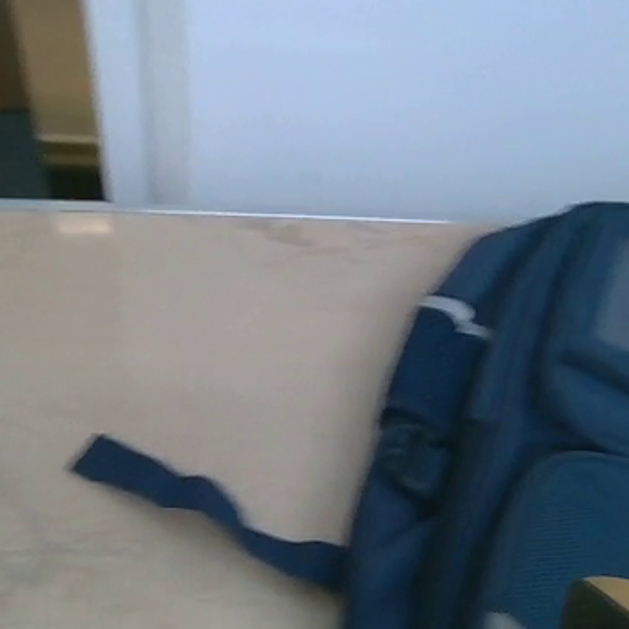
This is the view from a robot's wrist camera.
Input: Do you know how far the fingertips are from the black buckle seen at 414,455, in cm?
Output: about 22.8 cm
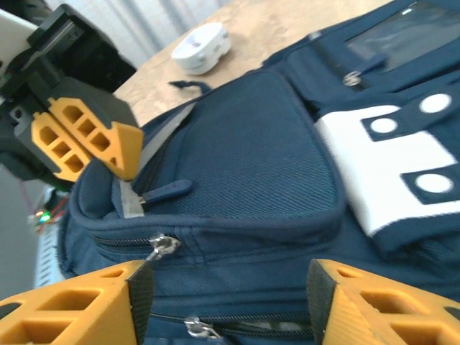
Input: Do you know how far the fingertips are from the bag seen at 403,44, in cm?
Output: about 26.1 cm
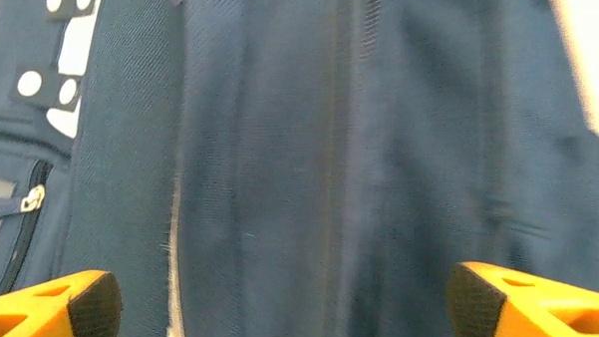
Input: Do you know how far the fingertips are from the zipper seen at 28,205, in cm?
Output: about 20.5 cm
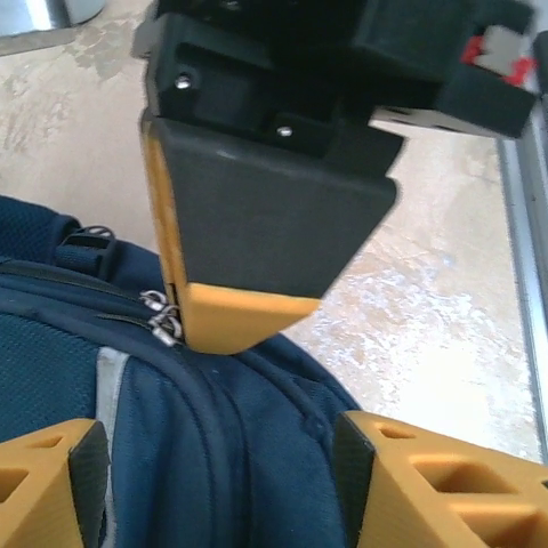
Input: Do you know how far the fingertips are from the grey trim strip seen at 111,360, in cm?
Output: about 7.4 cm
